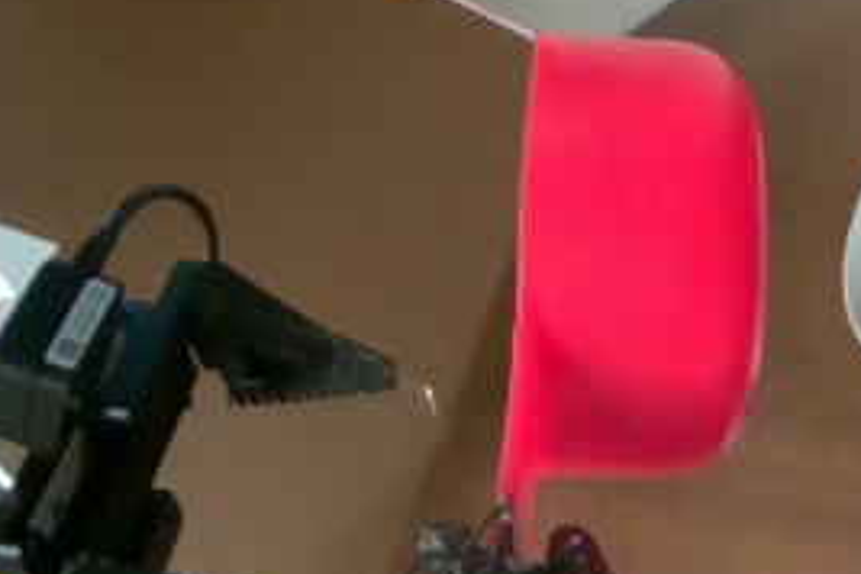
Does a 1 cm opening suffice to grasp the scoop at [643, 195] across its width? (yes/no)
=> No.
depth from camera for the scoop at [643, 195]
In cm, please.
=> Its depth is about 11.3 cm.
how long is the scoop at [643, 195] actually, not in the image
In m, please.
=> I'd guess 0.051 m.
